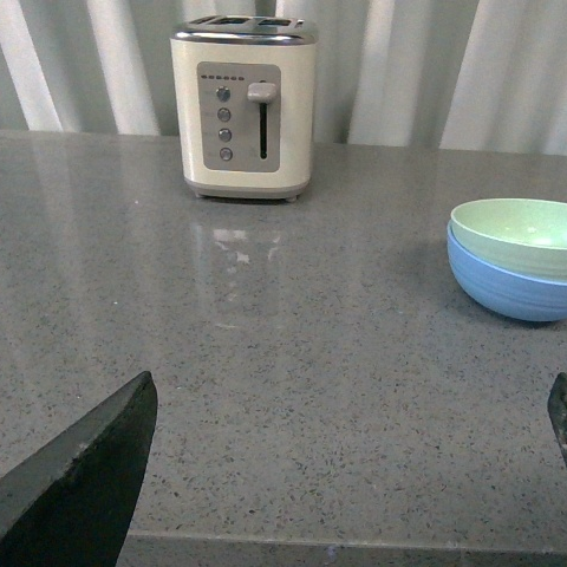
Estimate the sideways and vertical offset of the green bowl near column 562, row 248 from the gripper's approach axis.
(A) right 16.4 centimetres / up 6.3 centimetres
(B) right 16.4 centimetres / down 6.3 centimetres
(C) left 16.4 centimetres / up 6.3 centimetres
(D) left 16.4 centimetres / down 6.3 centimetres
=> B
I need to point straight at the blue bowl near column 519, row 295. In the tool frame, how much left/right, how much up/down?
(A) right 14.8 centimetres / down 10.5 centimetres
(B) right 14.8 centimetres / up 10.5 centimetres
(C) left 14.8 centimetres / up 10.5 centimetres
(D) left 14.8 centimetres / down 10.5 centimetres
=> A
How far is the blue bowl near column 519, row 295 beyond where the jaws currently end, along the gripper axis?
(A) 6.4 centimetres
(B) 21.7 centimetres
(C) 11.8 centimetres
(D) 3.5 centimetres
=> B
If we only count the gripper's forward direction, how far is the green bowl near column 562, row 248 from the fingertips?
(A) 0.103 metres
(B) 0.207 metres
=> B
